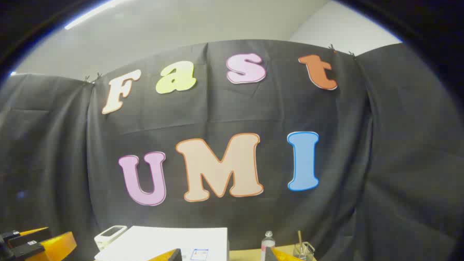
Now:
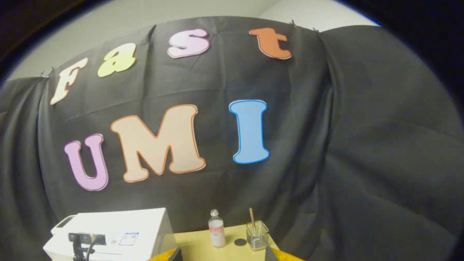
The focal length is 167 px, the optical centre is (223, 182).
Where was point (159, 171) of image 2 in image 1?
[220, 193]
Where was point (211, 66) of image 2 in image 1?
[270, 95]
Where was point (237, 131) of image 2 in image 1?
[293, 161]
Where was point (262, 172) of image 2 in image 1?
[311, 198]
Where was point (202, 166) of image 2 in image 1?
[260, 191]
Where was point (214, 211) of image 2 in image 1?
[268, 233]
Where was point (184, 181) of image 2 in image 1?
[242, 204]
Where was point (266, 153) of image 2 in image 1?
[316, 182]
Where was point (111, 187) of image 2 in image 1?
[167, 203]
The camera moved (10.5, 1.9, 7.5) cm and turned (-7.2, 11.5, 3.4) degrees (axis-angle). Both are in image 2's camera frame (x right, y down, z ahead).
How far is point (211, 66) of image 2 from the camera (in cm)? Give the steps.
Match in image 1: (270, 95)
Lens distortion: too large to triangulate
Estimated depth ≈ 52.1 cm
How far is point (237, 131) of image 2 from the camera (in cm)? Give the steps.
Match in image 1: (293, 161)
Lens distortion: too large to triangulate
Estimated depth ≈ 63.6 cm
